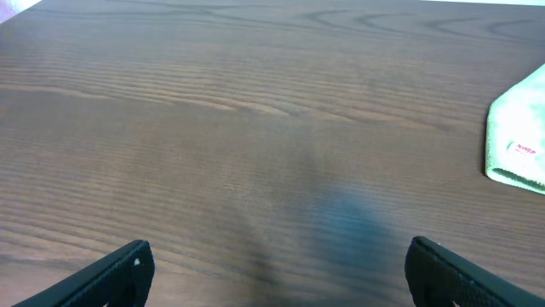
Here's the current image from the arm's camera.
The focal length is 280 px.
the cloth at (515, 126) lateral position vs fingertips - 252 millimeters right
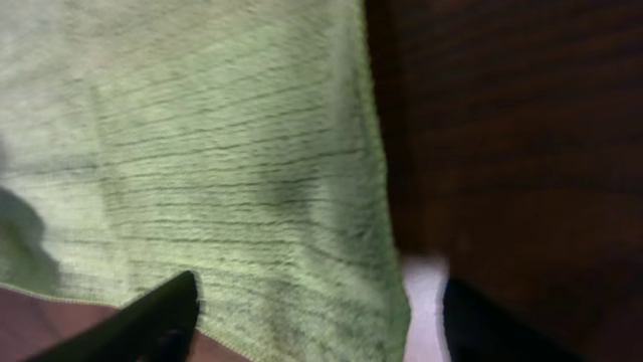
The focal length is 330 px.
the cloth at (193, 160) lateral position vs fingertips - 52 millimeters left
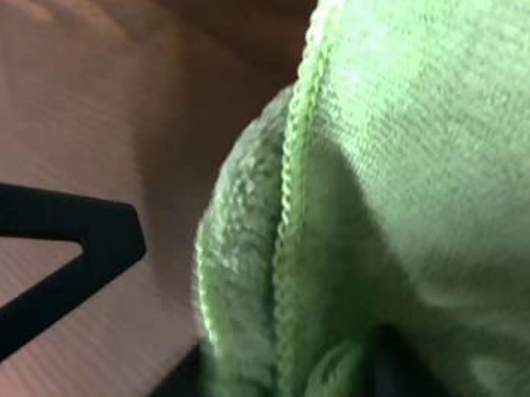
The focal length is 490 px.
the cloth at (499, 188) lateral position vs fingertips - 43 millimeters right
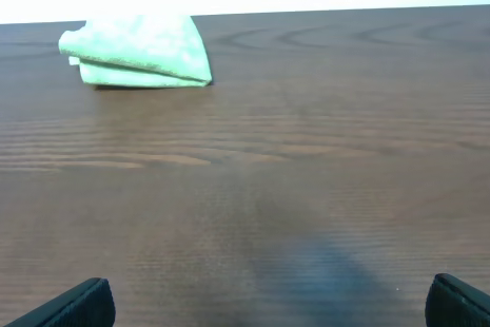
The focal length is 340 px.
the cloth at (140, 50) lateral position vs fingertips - 135 millimeters left
